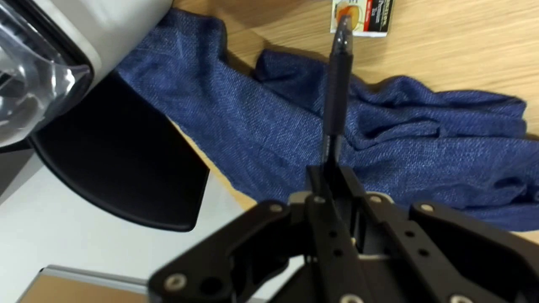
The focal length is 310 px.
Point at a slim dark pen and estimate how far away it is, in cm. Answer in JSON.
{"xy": [341, 57], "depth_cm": 13.7}
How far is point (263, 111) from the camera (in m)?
0.42
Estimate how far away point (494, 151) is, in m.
0.36
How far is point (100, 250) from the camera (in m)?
1.30
